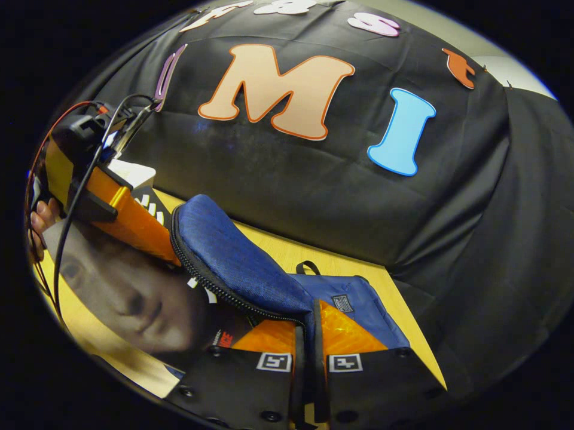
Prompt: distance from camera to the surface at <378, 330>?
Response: Somewhere near 23.5 centimeters.

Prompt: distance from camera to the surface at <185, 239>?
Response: Somewhere near 11.0 centimeters.

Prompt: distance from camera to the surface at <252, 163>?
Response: Somewhere near 54.1 centimeters.

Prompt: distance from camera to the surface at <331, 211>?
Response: Somewhere near 56.6 centimeters.

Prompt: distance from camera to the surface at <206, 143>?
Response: Somewhere near 53.0 centimeters.

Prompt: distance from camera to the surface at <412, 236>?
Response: Somewhere near 56.4 centimeters.

